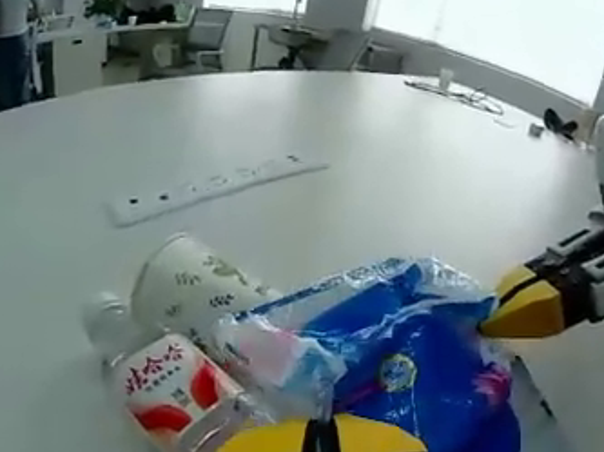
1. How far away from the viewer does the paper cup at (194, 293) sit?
From where the picture was taken, the paper cup at (194, 293) is about 201 millimeters away.
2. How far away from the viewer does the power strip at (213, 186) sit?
From where the picture was taken, the power strip at (213, 186) is about 426 millimeters away.
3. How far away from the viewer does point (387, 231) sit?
From where the picture was taken, point (387, 231) is about 400 millimeters away.
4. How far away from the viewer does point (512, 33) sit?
From where the picture was taken, point (512, 33) is about 1917 millimeters away.
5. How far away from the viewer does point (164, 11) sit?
From where the picture was taken, point (164, 11) is about 3068 millimeters away.
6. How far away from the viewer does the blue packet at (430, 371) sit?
From where the picture was taken, the blue packet at (430, 371) is about 149 millimeters away.
